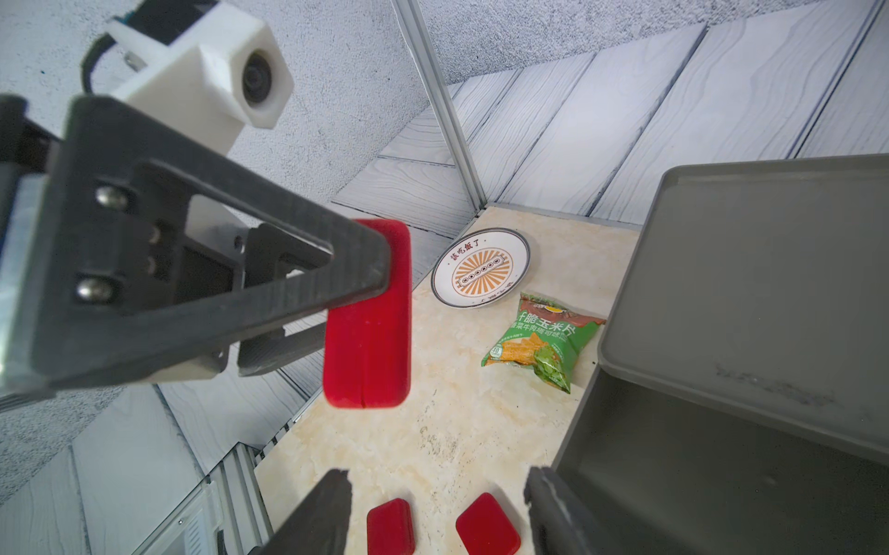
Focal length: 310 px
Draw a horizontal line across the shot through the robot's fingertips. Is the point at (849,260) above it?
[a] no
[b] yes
b

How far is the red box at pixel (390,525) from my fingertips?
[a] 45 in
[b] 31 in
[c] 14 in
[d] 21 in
c

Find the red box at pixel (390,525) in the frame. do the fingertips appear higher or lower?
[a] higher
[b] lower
a

